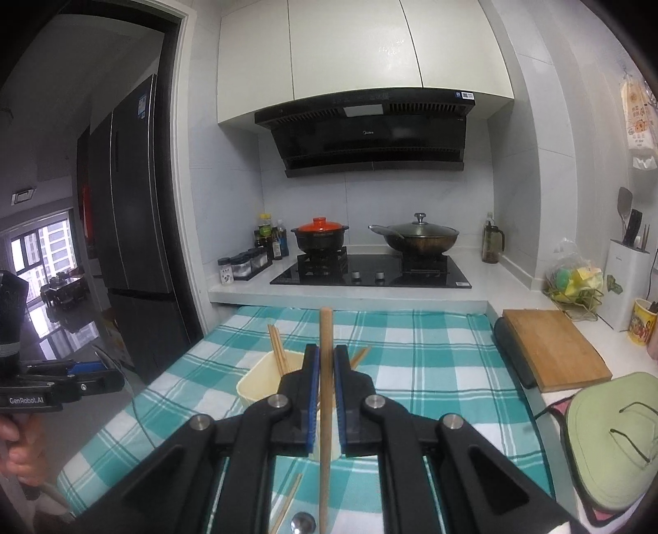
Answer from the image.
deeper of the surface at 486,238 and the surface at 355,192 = surface at 355,192
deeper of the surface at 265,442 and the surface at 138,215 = surface at 138,215
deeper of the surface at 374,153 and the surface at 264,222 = surface at 264,222
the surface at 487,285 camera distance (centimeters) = 76
